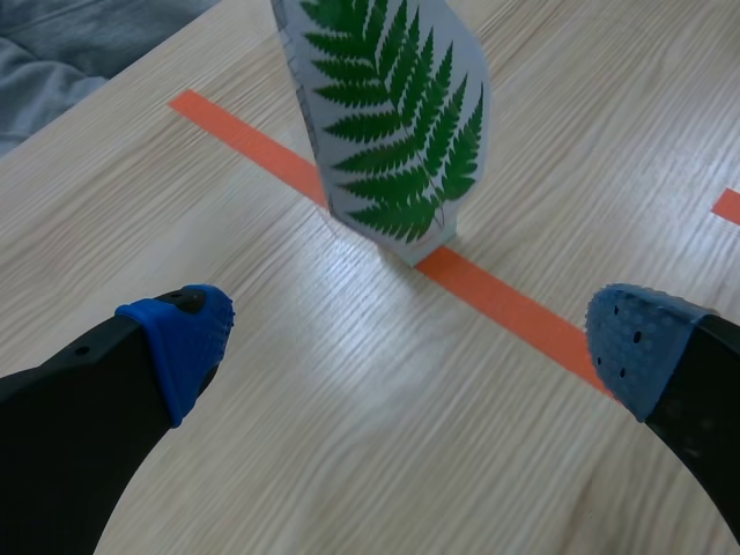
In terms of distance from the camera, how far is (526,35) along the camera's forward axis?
28.7 centimetres

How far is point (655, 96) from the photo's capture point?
25.3 cm

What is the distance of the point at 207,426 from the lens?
206 mm

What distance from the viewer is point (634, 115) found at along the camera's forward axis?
0.818 ft

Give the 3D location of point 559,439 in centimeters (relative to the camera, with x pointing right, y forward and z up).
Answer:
(7.5, 18.4, -6.3)

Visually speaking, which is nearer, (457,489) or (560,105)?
(457,489)

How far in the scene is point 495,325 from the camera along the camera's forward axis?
20.8cm

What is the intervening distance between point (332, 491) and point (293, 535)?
0.023 metres

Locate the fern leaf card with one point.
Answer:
[394, 127]

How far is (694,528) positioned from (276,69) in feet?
1.077

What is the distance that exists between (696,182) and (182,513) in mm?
288

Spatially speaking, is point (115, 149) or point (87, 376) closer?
point (87, 376)

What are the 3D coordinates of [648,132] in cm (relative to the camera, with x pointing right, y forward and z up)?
(14.8, 24.3, 8.3)

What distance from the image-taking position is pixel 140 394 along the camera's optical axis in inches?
3.24

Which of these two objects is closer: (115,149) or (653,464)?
(653,464)

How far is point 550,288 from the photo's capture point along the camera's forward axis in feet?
0.697

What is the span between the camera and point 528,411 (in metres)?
0.190

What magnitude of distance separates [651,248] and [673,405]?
0.522 feet
